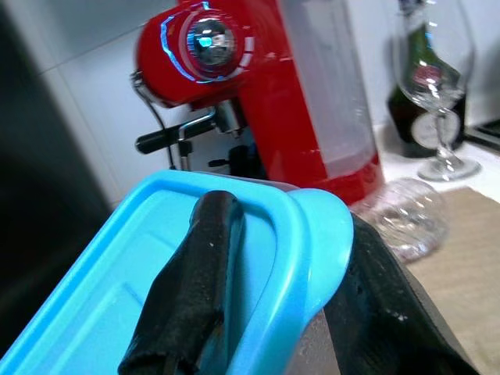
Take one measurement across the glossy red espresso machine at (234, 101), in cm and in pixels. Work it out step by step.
Physical size ~ 24.3 cm
Endpoints: (156, 101), (366, 101)
Size in the image = 366 - 156 = 210 px
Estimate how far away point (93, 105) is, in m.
0.598
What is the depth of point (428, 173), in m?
0.392
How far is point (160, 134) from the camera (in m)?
0.446
